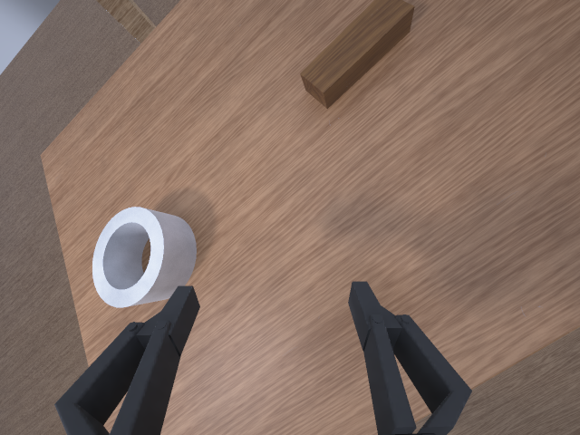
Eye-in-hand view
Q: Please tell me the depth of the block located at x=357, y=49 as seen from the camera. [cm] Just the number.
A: 22.5
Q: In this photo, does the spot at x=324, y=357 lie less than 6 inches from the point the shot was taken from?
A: No.
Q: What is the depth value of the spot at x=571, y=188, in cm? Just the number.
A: 16.9
